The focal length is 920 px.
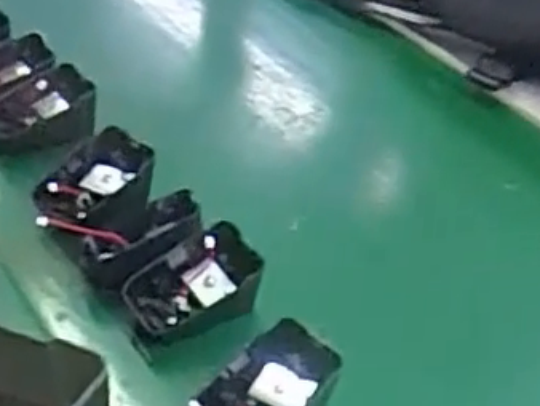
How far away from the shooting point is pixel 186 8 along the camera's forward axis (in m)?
1.129

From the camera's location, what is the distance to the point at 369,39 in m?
0.884

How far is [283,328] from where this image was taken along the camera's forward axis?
45.0 cm

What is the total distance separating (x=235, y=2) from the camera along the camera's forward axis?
1054mm

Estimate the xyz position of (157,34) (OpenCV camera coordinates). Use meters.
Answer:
(-0.145, -0.219, 1.207)

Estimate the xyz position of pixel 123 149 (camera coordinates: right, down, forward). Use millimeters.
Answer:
(-88, -33, 569)

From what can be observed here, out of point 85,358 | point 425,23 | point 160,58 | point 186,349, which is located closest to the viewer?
point 85,358

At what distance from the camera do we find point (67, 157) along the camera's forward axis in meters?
0.583

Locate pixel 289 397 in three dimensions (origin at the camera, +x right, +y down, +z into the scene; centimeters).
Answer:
(1.0, 9.2, 44.0)

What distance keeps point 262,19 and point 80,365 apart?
708 mm

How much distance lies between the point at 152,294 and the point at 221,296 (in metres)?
0.039

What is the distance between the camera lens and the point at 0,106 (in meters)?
0.629

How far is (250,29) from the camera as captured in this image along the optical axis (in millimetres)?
1086

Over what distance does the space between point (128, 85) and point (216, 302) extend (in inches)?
36.02

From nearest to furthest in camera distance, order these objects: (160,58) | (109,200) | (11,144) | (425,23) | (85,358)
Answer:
1. (85,358)
2. (109,200)
3. (11,144)
4. (425,23)
5. (160,58)

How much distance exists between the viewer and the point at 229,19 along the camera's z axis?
1.102m

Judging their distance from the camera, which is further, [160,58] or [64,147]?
[160,58]

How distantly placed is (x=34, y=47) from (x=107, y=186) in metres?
0.148

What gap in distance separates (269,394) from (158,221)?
0.130 metres

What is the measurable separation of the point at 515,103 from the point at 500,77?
2.8 centimetres

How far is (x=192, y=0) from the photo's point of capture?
3.619ft

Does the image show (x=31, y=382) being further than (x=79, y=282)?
No

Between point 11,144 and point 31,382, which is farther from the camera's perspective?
point 11,144
